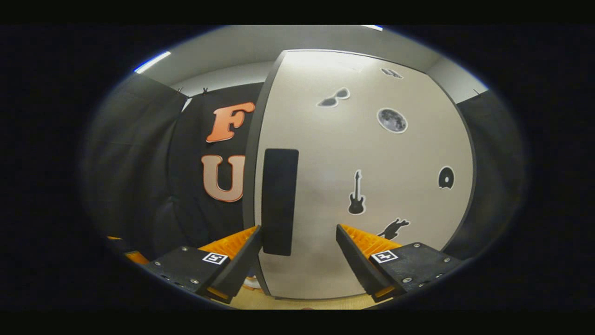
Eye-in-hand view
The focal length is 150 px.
Which one is closer to the lens, the surface at (x=347, y=235) or the cabinet door at (x=372, y=153), in this image? Answer in a sentence. Answer: The surface at (x=347, y=235) is closer to the camera.
Can you estimate how far the surface at (x=347, y=235) is from the cabinet door at (x=372, y=153)? Tell me briefly. Answer: Around 10.6 centimetres, point to point.
Which one is closer up, the surface at (x=312, y=218) or the surface at (x=247, y=250)? Tell me briefly. Answer: The surface at (x=247, y=250), it seems.
How far away does the surface at (x=321, y=212) sit from the point where this was shot? Answer in a sentence. Answer: The camera is 15.5 centimetres from the surface at (x=321, y=212).
Estimate the distance between the camera and the surface at (x=341, y=157). Answer in a sentence. Answer: The surface at (x=341, y=157) sits about 15.8 centimetres away.
